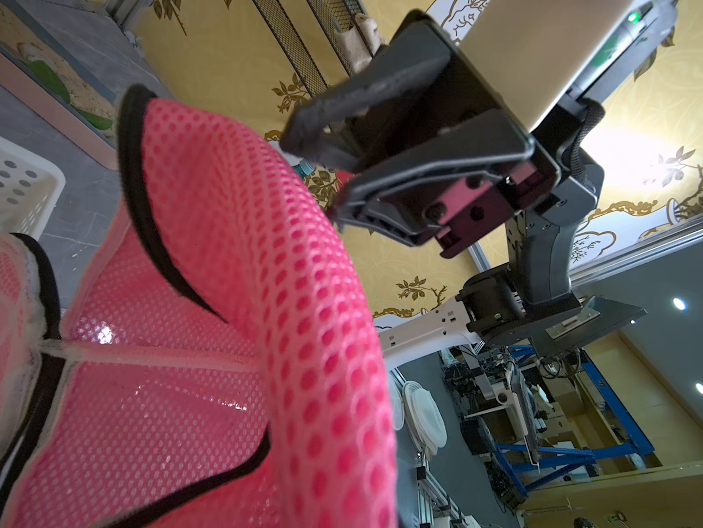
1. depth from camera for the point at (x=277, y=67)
63.2 cm.
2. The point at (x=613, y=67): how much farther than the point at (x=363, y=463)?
12.0 cm.
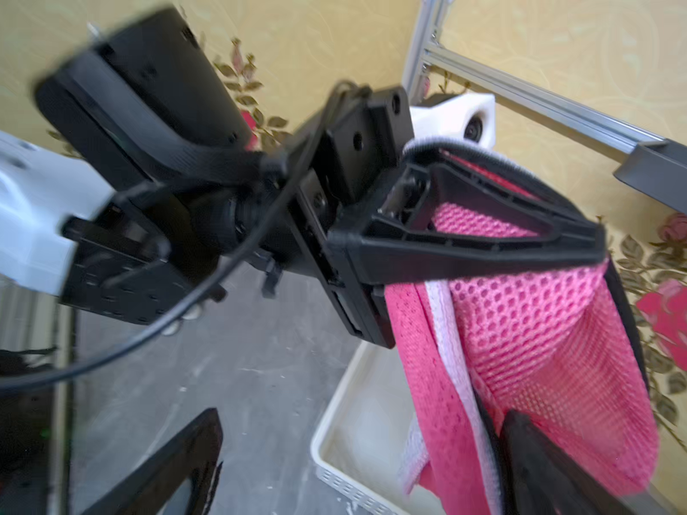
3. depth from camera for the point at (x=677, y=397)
41.2 cm.
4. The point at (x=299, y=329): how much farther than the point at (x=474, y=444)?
47.6 cm.
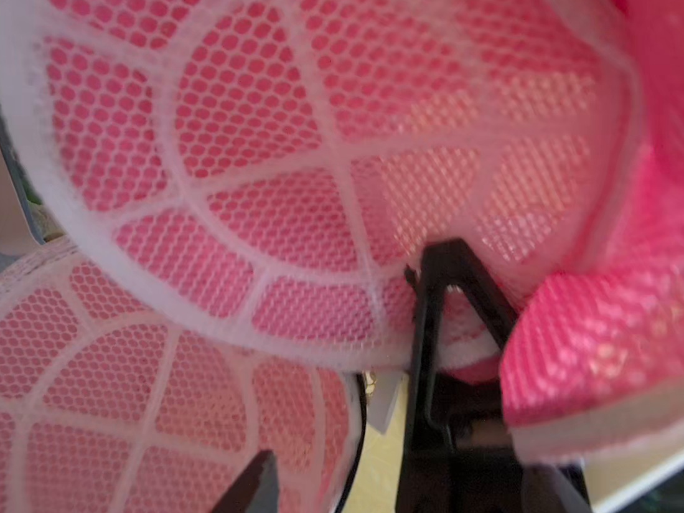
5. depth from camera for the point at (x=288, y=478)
17.7 cm.
